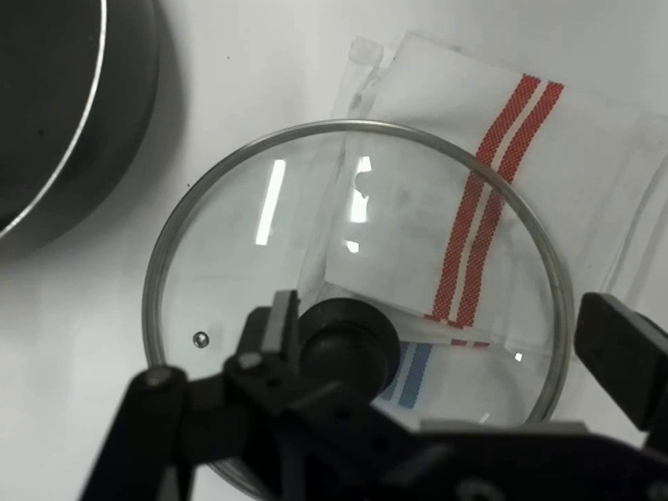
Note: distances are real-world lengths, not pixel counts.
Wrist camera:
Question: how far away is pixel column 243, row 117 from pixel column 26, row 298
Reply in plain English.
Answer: The actual distance between pixel column 26, row 298 and pixel column 243, row 117 is close to 182 mm.

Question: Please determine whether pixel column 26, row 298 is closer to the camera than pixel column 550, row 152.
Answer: Nope

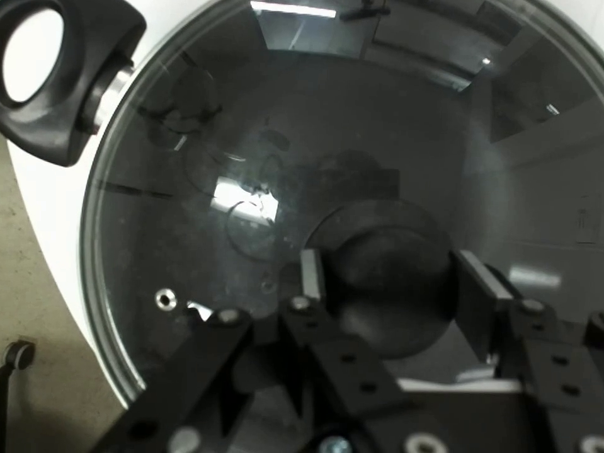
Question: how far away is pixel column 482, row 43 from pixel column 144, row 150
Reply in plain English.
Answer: The actual distance between pixel column 144, row 150 and pixel column 482, row 43 is close to 159 mm.

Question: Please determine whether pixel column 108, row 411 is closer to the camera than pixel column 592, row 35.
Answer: Nope

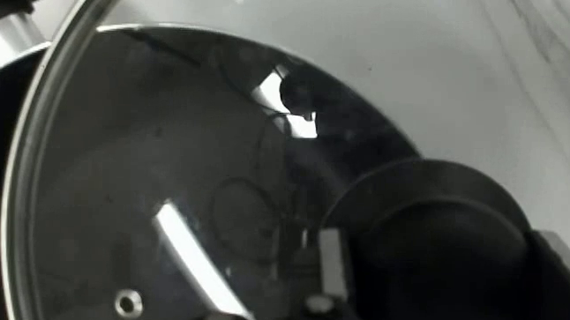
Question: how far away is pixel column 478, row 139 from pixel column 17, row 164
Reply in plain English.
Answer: The actual distance between pixel column 17, row 164 and pixel column 478, row 139 is close to 240 mm.

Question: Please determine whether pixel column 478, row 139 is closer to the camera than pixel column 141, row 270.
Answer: Nope

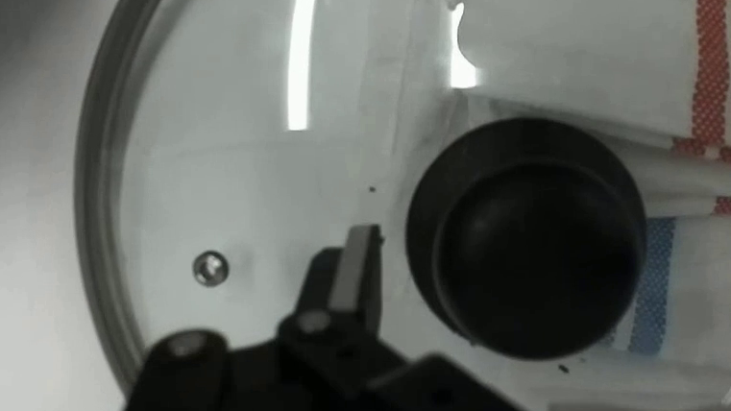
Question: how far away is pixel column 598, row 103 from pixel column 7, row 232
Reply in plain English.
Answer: The actual distance between pixel column 7, row 232 and pixel column 598, row 103 is close to 184 mm.

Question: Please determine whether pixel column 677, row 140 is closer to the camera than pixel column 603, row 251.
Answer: Nope

